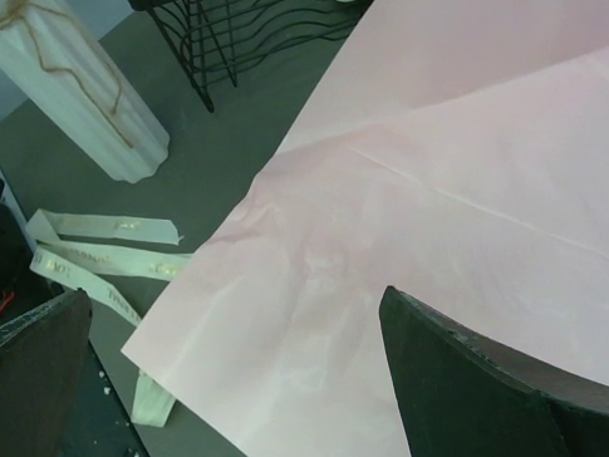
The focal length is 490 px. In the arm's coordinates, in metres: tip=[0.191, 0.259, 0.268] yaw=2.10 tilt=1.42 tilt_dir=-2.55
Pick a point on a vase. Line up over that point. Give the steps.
Vase: at (30, 32)
Where the gripper would land: (352, 431)
Error right in the picture ~ -0.191 m
Error up in the picture ~ 0.269 m
Picture right, in the arm's axes = (cos(yaw), sin(yaw)) = (cos(2.10), sin(2.10)) = (-0.505, 0.863)
Picture up, in the arm's axes = (-sin(yaw), cos(yaw)) = (-0.863, -0.505)
Move = error right * picture right + error up * picture up = -0.191 * (-0.505, 0.863) + 0.269 * (-0.863, -0.505) = (-0.136, -0.301) m
New position = tip + move = (0.191, 0.259) + (-0.136, -0.301) = (0.055, -0.042) m
Length of the move = sqrt((-0.136)**2 + (-0.301)**2) = 0.330 m
Lined up already (within 0.02 m)? 0.330 >= 0.02, so no
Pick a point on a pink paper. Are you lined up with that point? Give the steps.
Pink paper: at (461, 166)
Where the gripper would land: (352, 431)
Error right in the picture ~ 0.117 m
Error up in the picture ~ 0.206 m
Picture right, in the arm's axes = (cos(yaw), sin(yaw)) = (cos(2.10), sin(2.10)) = (-0.505, 0.863)
Picture up, in the arm's axes = (-sin(yaw), cos(yaw)) = (-0.863, -0.505)
Move = error right * picture right + error up * picture up = 0.117 * (-0.505, 0.863) + 0.206 * (-0.863, -0.505) = (-0.237, -0.003) m
New position = tip + move = (0.191, 0.259) + (-0.237, -0.003) = (-0.046, 0.256) m
Length of the move = sqrt((-0.237)**2 + (-0.003)**2) = 0.237 m
Lined up (within 0.02 m)? 0.237 >= 0.02, so no
